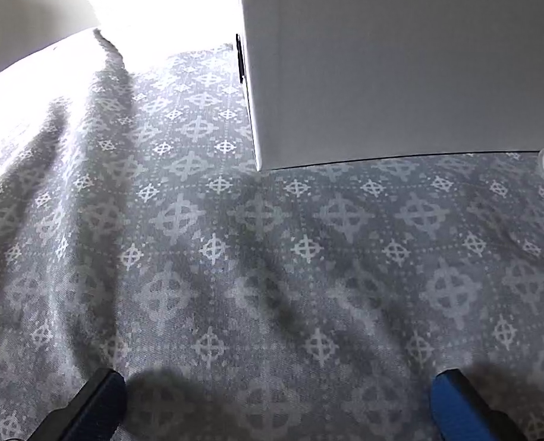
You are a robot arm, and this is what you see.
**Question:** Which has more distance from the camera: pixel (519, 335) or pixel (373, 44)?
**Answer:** Pixel (373, 44)

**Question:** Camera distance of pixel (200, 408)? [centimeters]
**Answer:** 10.3 cm

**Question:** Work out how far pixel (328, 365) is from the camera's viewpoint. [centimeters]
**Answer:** 11.1 cm

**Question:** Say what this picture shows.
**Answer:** A plain white or light grey box-like object stands on a patterned grey cloth, with two dark gripper fingertips at the bottom corners.

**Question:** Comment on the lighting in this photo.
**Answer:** Bright and overexposed at the top left, with soft shadows elsewhere.

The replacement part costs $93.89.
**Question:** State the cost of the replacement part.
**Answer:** The replacement part costs $93.89.

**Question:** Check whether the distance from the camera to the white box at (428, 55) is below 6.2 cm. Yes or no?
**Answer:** No

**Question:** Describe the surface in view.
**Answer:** It is a wrinkled grey cloth with a pale pattern of crosses and dotted lines.

